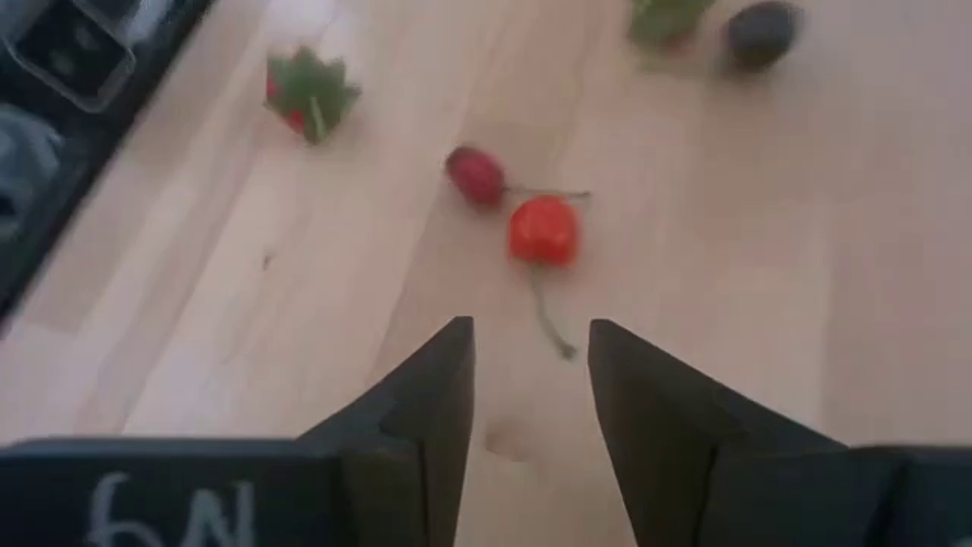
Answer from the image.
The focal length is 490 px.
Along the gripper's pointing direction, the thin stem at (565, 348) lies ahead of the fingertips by 50 mm.
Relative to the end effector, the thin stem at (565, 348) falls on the right.
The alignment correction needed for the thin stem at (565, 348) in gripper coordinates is 17 mm to the right and 26 mm down.
